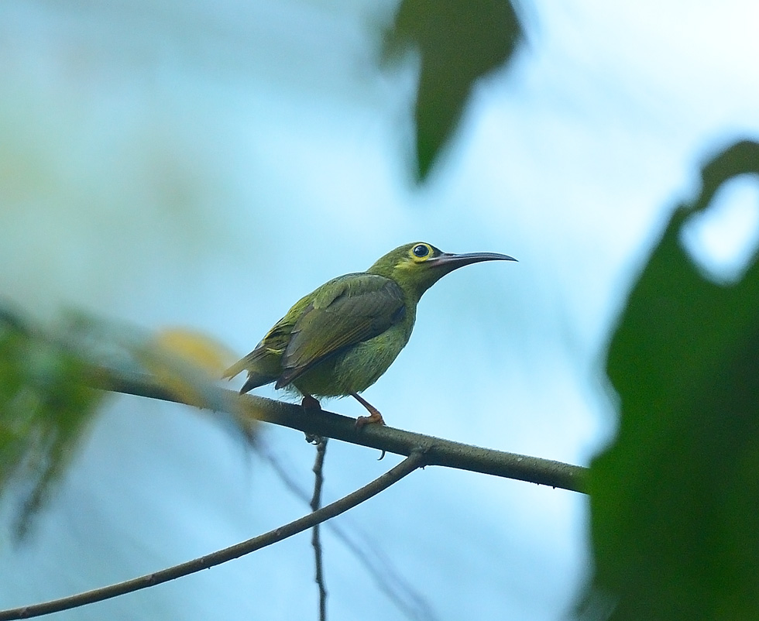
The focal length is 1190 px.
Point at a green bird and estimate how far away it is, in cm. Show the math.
Pixel: (351, 327)
Opposite edges: (242, 392), (495, 253)
Size in pixels = sqrt((495 - 242)^2 + (392 - 253)^2) = 289 px
Physical size ≈ 16.6 cm
Depth = focal length * physical size / size in pixels = 1190 * 16.6 / 289 = 68.4 cm
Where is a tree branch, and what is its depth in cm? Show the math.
Pixel: (365, 434)
Opposite edges: (94, 376), (585, 481)
Size in pixels = sqrt((585 - 94)^2 + (481 - 376)^2) = 502 px
Physical size ≈ 22.3 cm
Depth = focal length * physical size / size in pixels = 1190 * 22.3 / 502 = 52.9 cm
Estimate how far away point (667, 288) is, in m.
0.296
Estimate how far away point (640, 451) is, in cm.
29.2
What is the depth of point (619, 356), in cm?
29.4
